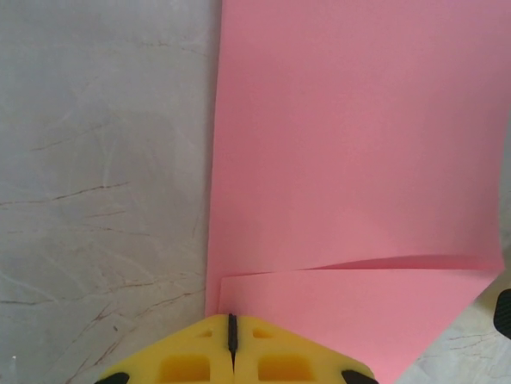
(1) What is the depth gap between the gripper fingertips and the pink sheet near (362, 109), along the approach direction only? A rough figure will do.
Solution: 0.03 m
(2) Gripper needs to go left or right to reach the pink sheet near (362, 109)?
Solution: Right
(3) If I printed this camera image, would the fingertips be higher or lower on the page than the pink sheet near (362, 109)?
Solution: Lower
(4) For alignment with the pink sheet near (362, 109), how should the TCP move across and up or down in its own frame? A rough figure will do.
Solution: Right 0.04 m / up 0.06 m
